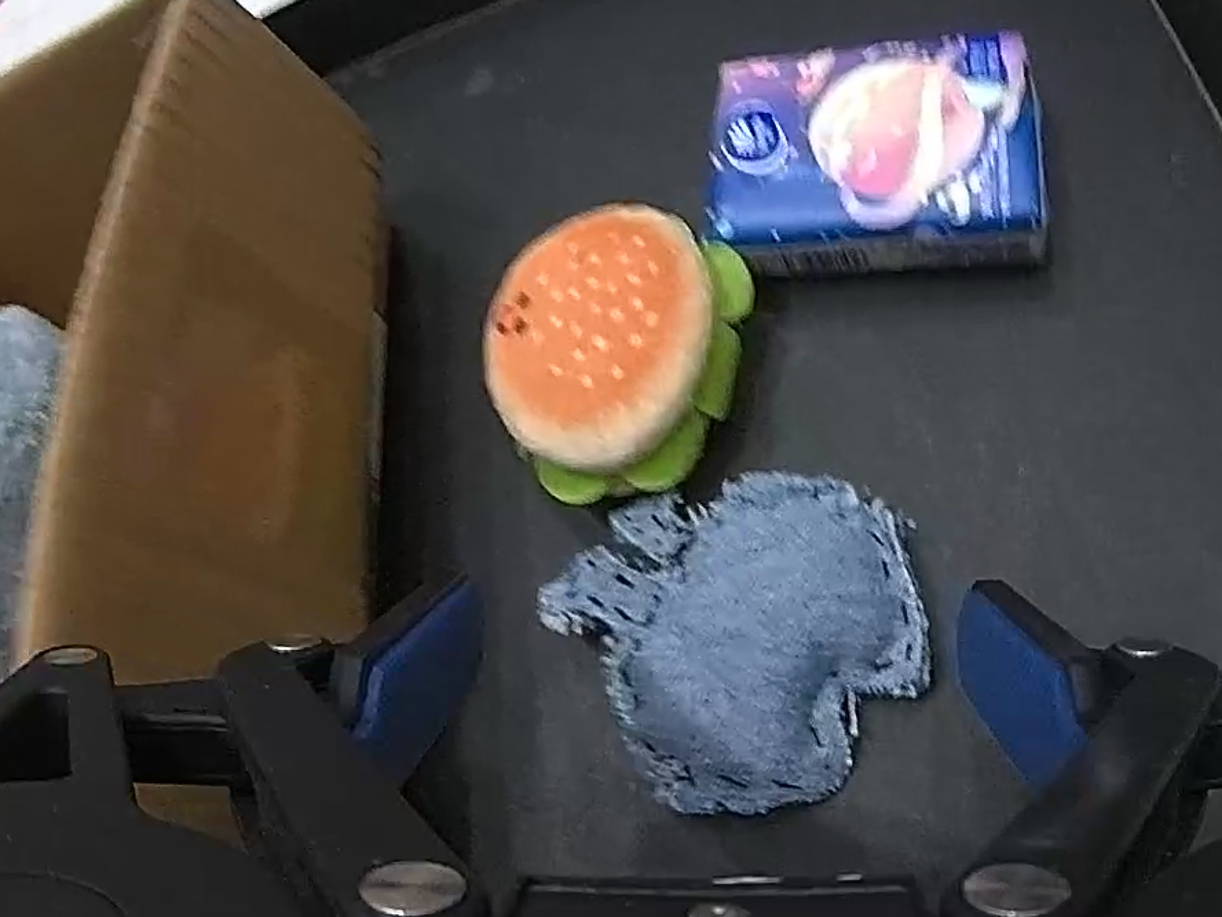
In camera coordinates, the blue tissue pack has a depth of 8.1 in.
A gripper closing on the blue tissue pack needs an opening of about 2.8 in.
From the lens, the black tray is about 7.1 in away.
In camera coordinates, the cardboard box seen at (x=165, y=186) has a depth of 6.7 in.
